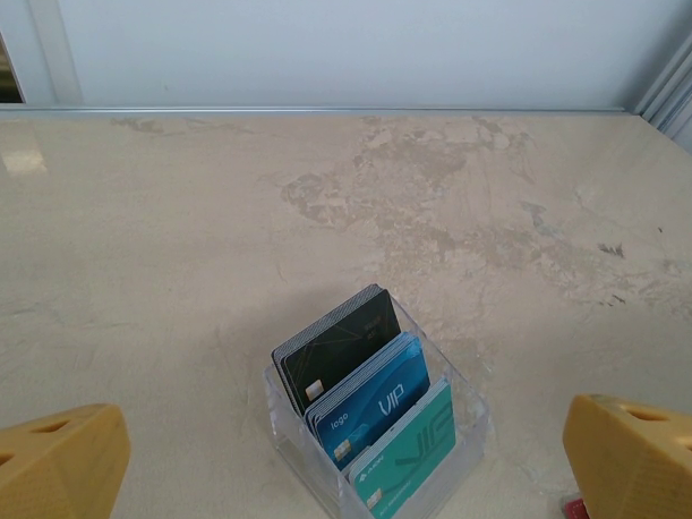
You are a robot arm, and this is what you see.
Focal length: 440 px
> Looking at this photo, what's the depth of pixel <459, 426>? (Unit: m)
0.309 m
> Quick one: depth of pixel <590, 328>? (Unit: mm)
401 mm
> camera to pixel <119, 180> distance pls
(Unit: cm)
41.0 cm
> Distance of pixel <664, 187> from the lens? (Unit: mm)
604 mm
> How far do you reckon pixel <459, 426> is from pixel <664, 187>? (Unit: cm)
50.9 cm
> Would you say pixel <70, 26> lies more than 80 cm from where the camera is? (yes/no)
no
